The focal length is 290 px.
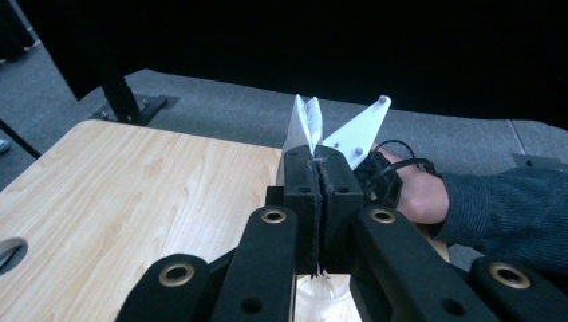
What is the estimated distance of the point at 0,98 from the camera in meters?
1.587

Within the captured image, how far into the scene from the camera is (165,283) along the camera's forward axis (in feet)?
0.184

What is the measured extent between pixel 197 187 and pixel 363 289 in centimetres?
36.8

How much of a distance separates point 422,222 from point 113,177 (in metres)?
0.420

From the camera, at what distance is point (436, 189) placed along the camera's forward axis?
31.7 centimetres

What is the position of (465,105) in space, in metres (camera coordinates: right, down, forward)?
(0.657, -0.203, 1.046)

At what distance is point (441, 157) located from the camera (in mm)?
1370

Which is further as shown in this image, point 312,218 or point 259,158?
point 259,158

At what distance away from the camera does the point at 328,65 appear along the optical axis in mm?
1052

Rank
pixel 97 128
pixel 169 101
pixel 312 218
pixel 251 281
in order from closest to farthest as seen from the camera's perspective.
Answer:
pixel 251 281, pixel 312 218, pixel 97 128, pixel 169 101

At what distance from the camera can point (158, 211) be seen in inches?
15.18

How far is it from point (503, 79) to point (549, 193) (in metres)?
0.819

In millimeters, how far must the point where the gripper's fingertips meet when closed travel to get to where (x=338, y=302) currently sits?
244

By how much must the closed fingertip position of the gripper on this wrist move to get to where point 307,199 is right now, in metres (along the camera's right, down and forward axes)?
(-0.003, 0.003, -0.031)

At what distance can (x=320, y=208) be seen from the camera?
8.5cm

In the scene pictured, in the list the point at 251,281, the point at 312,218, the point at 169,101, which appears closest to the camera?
the point at 251,281

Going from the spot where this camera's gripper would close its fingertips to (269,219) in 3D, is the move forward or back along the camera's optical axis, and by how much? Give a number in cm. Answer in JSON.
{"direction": "back", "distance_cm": 3.7}

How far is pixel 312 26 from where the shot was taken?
954mm

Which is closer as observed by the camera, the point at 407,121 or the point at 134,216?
the point at 134,216

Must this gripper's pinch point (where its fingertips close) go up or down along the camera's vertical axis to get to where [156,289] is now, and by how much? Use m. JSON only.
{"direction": "down", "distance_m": 0.017}

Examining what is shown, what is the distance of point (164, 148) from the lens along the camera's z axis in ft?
1.528

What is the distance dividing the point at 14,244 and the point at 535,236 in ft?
1.978

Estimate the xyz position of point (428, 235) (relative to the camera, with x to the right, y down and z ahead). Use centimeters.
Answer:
(17.4, 9.0, 35.0)

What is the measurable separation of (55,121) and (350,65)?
57.09 inches

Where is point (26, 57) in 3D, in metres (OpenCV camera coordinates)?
(-1.697, -0.685, 1.900)

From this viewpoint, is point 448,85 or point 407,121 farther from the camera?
point 407,121

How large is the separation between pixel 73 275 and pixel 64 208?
10.7 centimetres
